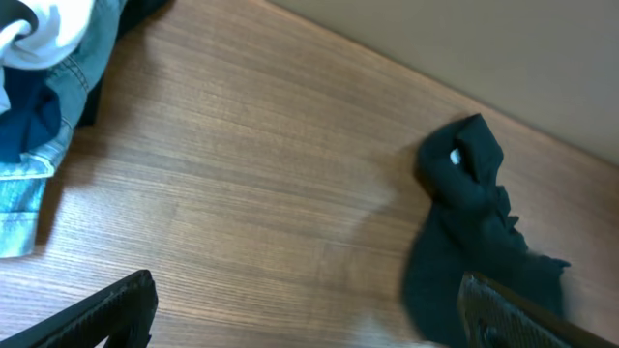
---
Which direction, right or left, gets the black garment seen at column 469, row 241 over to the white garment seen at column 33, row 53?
left

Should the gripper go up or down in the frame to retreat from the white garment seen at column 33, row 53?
down

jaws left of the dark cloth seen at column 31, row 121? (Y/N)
N

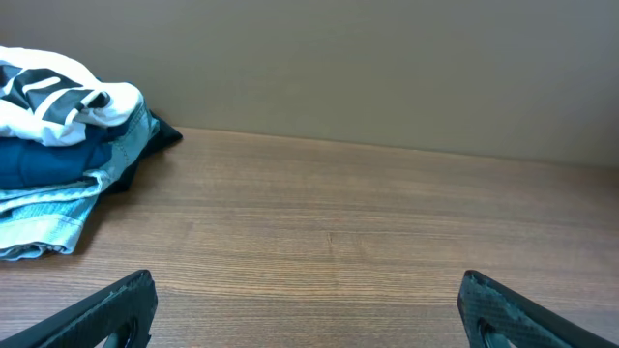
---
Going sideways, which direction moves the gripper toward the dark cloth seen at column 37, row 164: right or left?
left

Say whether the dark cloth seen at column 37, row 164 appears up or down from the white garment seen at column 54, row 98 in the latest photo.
down

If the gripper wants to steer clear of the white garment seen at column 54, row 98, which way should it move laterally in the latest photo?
right

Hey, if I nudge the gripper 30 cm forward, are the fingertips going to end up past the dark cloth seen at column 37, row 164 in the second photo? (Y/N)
Y

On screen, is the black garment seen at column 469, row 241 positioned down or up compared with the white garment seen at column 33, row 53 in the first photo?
down

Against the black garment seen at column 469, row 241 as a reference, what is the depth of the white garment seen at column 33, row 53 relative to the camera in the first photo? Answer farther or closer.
closer

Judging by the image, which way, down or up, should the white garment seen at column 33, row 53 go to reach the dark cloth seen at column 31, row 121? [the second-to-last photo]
down

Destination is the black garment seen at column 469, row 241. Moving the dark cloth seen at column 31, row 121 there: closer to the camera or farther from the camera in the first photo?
farther

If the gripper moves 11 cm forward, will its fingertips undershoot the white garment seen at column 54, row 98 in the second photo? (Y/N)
Y

